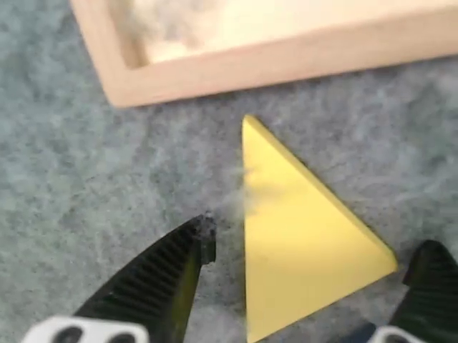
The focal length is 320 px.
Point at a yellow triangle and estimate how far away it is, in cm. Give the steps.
Position in the image: (312, 254)
Edges: (244, 229), (365, 226)
Apparent span = √((365 - 244)² + (229 - 226)²) = 121 px
Real span ≈ 4.0 cm
Depth = focal length × real span / apparent span = 320 × 4.0 / 121 = 10.6 cm
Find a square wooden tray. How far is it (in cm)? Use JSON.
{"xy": [255, 43], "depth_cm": 8.7}
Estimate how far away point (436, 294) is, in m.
0.084
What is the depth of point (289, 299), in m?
0.122
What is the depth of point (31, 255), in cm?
14.4
